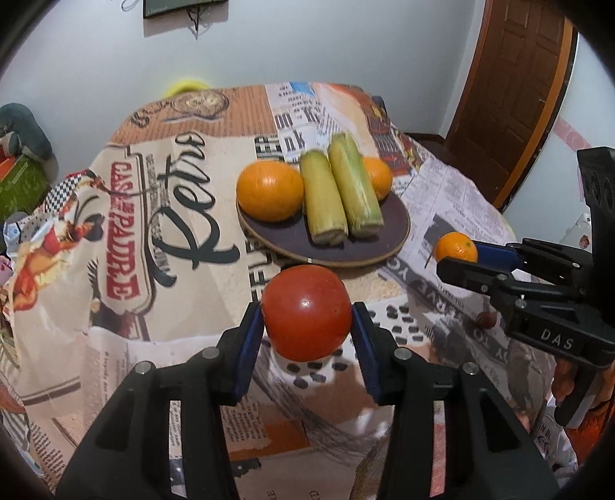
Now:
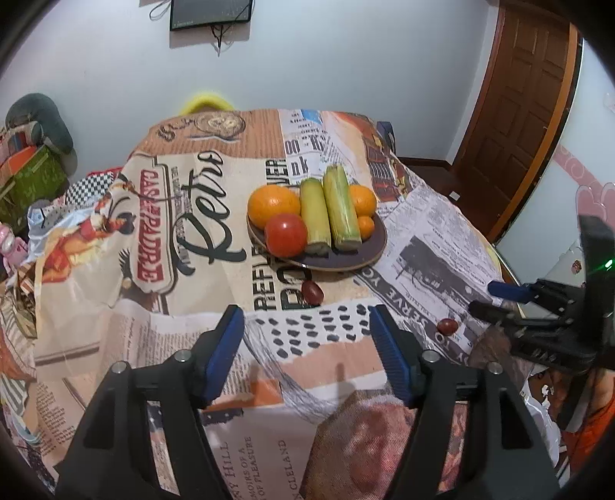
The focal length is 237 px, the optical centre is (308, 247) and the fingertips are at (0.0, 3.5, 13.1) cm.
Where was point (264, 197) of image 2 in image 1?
[257, 177]
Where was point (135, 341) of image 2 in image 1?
[112, 381]
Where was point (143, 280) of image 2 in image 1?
[115, 299]
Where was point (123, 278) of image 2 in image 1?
[93, 298]
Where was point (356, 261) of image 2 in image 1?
[380, 250]
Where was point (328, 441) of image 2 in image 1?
[371, 483]
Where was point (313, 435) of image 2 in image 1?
[352, 479]
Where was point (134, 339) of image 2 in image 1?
[110, 379]
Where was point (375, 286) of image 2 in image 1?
[404, 280]
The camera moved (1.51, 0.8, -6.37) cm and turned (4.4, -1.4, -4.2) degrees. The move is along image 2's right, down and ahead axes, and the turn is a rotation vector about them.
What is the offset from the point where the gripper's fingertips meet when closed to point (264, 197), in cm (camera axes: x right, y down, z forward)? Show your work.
In image 1: (257, 177)
Lens distortion: small
Without the rotation = (257, 177) rotated by (-4.4, 1.4, 4.2) degrees = (268, 193)
Shift in x = 268 − 264 = 4 px, too small to triangulate
Depth ≈ 27.4 cm
Right of the camera ≈ -5.3 cm
Down from the camera ≈ -5.9 cm
From the fingertips = (right, down, depth) − fingertips = (-5.3, -5.9, 27.4) − (0.0, 3.5, 13.1) = (-5.3, -9.4, 14.3) cm
Would closing now pinch that exact spot? no
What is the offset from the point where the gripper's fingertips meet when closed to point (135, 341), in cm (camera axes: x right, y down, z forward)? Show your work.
In image 1: (112, 381)
Lens distortion: too large to triangulate
Depth ≈ 16.6 cm
Right of the camera ≈ -16.3 cm
Down from the camera ≈ 8.8 cm
From the fingertips = (right, down, depth) − fingertips = (-16.3, 8.8, 16.6) − (0.0, 3.5, 13.1) = (-16.3, 5.3, 3.5) cm
Would closing now pinch that exact spot? no
